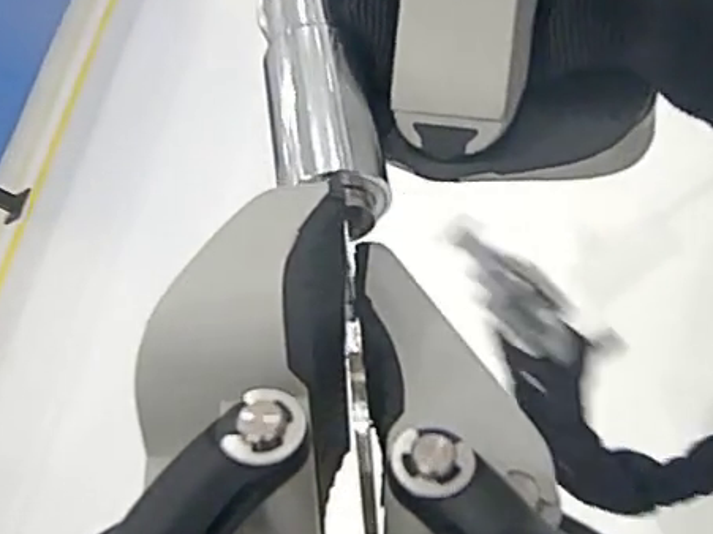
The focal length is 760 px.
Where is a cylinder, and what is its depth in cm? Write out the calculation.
Location: (321, 125)
Endpoints: (268, 110), (361, 90)
Apparent size = sqrt((361 - 268)^2 + (110 - 90)^2) = 95 px
Actual size ≈ 1.7 cm
Depth = focal length * actual size / apparent size = 760 * 1.7 / 95 = 13.6 cm
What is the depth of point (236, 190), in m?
1.776
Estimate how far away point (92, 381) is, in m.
1.880
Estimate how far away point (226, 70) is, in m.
2.075
